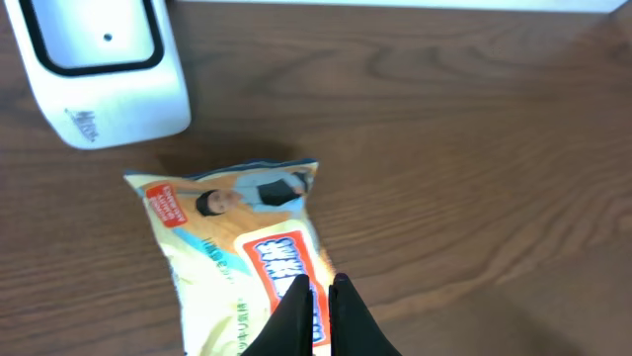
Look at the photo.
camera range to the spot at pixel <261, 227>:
0.20m
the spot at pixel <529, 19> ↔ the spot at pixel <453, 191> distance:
0.36m
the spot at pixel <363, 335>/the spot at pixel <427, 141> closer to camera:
the spot at pixel <363, 335>
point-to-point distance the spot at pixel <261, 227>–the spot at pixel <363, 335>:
0.15m
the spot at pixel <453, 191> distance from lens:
0.34m
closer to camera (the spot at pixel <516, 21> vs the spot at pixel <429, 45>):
the spot at pixel <429, 45>
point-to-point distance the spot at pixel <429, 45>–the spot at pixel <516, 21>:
0.19m
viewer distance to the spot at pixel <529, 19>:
0.49m
